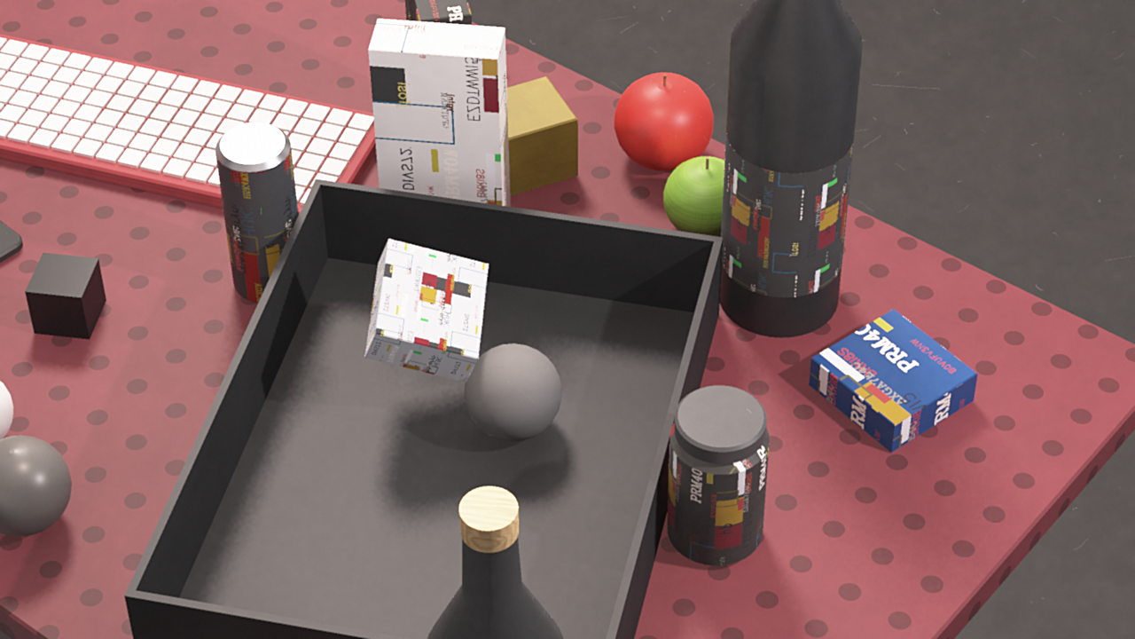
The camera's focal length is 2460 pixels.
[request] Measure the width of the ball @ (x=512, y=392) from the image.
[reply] 6 cm.
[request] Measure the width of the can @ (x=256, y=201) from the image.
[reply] 5 cm.
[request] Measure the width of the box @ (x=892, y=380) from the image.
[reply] 9 cm.
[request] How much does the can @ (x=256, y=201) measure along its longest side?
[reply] 11 cm.
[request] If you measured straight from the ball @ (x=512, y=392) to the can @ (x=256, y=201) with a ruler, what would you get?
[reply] 24 cm.
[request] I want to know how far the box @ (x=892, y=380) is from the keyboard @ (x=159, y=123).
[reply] 62 cm.
